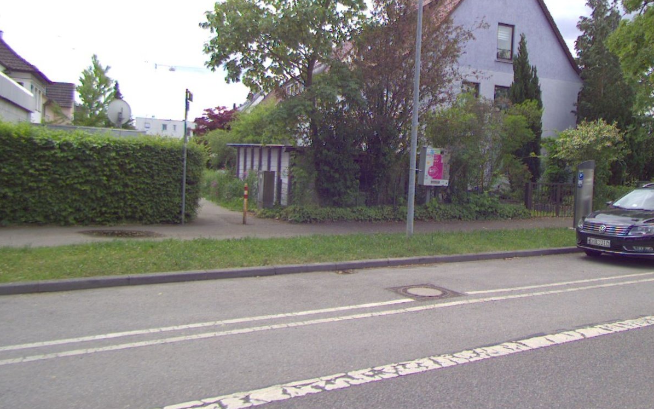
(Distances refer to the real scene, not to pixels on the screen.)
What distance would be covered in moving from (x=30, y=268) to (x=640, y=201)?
1159 cm

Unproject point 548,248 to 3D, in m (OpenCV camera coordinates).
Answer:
(4.52, 0.86, 10.85)

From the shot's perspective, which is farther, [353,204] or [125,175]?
[353,204]

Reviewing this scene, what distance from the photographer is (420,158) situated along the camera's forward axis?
1492 centimetres

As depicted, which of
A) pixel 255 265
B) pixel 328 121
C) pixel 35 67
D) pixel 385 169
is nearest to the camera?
pixel 255 265

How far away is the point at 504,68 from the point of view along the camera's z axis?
26531 millimetres

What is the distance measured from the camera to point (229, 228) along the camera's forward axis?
36.7 ft

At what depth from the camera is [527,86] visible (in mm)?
21869

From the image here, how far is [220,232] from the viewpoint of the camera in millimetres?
10289

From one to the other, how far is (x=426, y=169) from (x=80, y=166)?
8757 millimetres

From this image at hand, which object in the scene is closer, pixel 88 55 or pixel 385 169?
pixel 385 169

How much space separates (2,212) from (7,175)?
2.49 ft

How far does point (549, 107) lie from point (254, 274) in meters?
24.3

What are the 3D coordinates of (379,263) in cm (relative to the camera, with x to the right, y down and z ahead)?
(85, 91, 874)

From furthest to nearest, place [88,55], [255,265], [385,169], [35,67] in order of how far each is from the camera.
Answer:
[88,55] > [35,67] > [385,169] > [255,265]

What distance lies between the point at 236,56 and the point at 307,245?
20.8 ft

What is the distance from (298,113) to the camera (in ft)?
47.0

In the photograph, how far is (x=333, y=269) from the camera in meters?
8.18

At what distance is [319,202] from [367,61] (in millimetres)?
3766

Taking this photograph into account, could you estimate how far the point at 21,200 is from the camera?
35.1ft

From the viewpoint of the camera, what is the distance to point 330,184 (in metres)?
14.0

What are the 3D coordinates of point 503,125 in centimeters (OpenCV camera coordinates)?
(556, -238, 1667)

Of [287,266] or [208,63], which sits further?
[208,63]
